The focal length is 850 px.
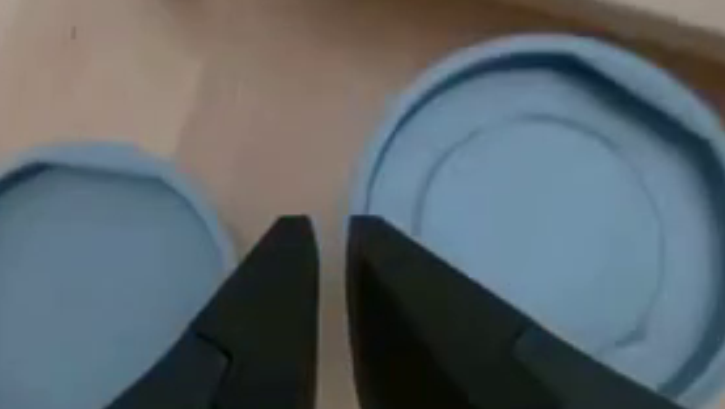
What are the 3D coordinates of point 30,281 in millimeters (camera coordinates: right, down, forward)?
(-65, 15, 161)

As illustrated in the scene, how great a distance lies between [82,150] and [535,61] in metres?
0.086

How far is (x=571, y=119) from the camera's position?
0.147 meters

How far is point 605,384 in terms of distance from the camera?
2.71 inches

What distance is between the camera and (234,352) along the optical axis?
69 millimetres

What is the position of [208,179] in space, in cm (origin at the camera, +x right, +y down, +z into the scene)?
(-3.6, -0.6, 19.5)

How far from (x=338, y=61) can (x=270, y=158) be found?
0.028 meters

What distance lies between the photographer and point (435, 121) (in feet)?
0.477

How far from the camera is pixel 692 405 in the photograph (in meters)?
0.139

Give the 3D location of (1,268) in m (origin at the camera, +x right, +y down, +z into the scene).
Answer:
(-0.071, 0.013, 0.161)

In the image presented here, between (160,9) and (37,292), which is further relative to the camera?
(160,9)

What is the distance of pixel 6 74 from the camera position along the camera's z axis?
196 millimetres

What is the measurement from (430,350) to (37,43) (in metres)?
0.156

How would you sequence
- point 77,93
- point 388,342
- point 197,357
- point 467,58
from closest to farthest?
point 197,357, point 388,342, point 467,58, point 77,93

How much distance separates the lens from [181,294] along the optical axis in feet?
0.529

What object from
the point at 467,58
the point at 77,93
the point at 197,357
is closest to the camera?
the point at 197,357

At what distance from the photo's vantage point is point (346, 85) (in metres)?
0.199

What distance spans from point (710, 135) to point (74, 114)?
0.135m

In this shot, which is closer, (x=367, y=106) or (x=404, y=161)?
(x=404, y=161)

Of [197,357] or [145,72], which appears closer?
[197,357]

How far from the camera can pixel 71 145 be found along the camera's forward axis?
161 mm

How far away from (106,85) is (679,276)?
12.9 centimetres

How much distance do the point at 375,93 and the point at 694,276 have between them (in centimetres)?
8.3
